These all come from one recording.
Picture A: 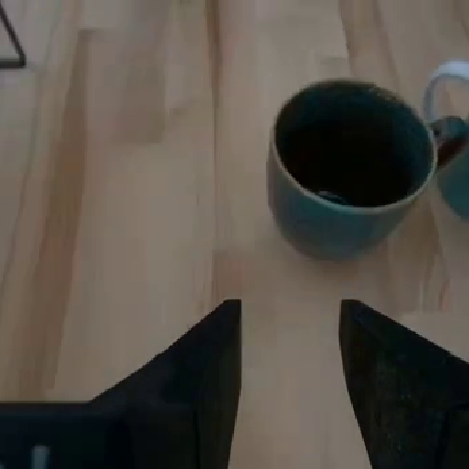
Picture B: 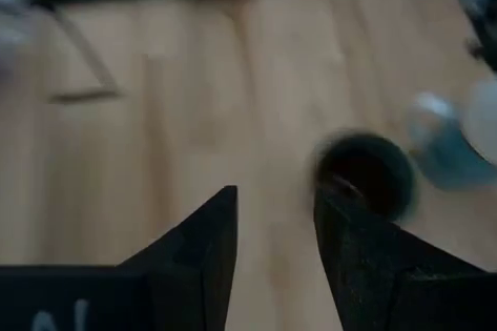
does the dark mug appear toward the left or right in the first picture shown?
right
